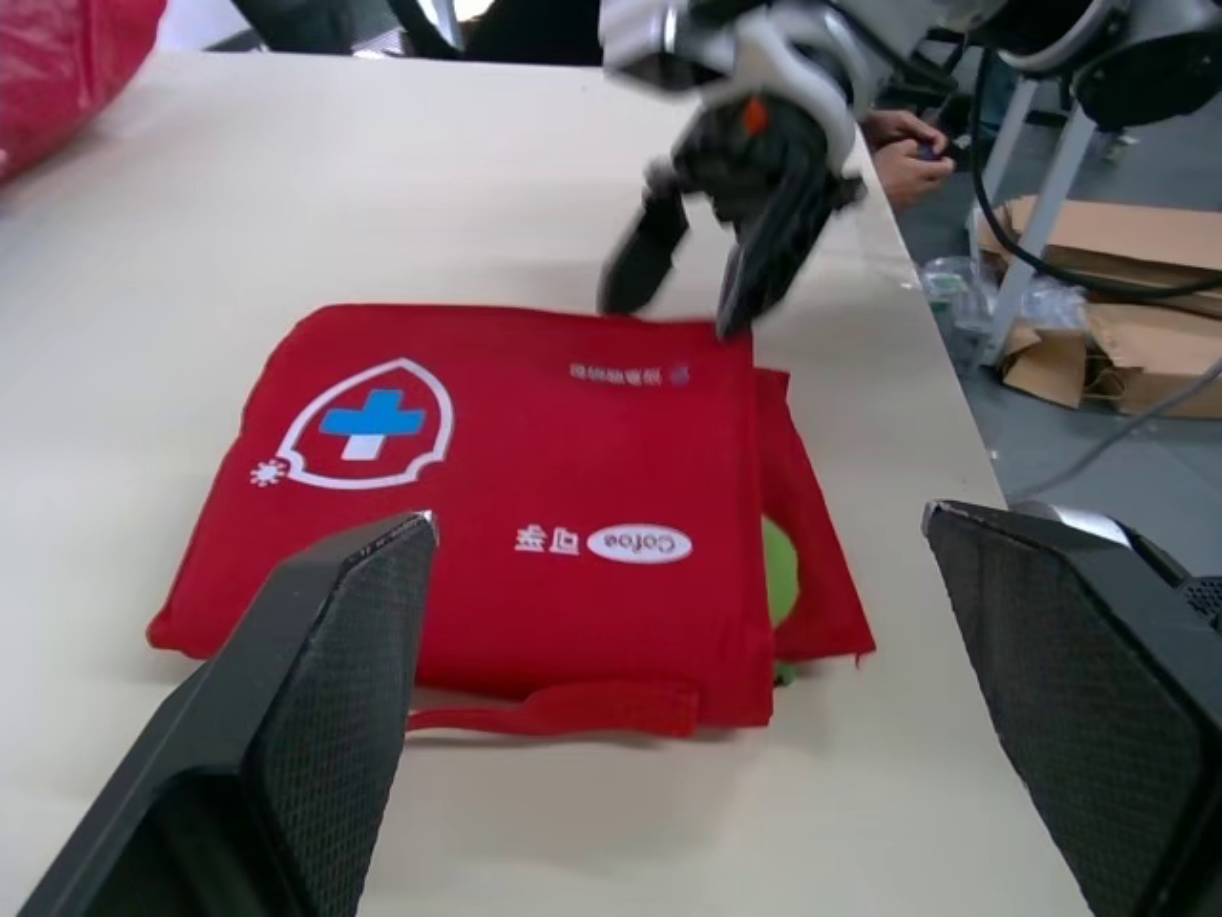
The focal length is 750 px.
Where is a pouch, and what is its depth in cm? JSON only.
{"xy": [518, 480], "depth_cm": 22.9}
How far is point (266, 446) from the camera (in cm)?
24.3
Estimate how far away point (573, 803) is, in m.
0.205
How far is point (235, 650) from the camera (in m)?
0.064
